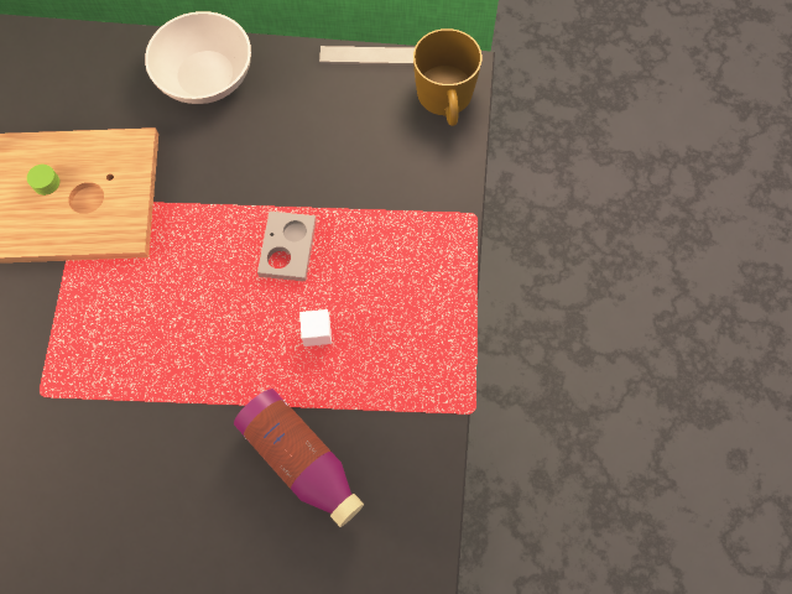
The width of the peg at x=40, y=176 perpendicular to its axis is 1 in.
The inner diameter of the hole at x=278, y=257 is 1 in.
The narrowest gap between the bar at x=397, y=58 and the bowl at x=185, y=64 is 3 in.
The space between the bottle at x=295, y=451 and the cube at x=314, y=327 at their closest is 2 in.
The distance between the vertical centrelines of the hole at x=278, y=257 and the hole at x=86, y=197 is 9 in.
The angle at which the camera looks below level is 69 degrees.
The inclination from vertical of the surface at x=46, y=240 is 90 degrees.
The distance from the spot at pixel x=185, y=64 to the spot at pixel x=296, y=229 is 10 in.
